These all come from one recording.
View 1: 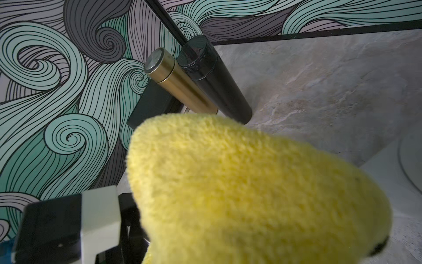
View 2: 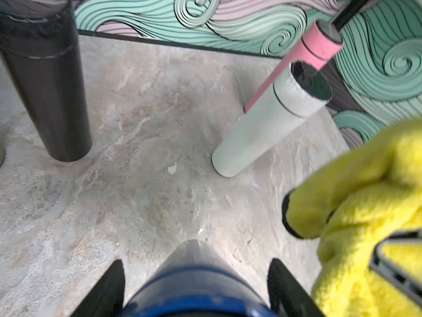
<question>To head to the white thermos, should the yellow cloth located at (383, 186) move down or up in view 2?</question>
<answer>up</answer>
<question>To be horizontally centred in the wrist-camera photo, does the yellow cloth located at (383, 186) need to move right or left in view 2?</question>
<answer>left</answer>
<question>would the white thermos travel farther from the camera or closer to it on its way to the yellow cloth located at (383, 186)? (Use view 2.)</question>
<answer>closer</answer>
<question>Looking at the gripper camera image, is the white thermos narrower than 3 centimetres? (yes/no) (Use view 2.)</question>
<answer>no</answer>
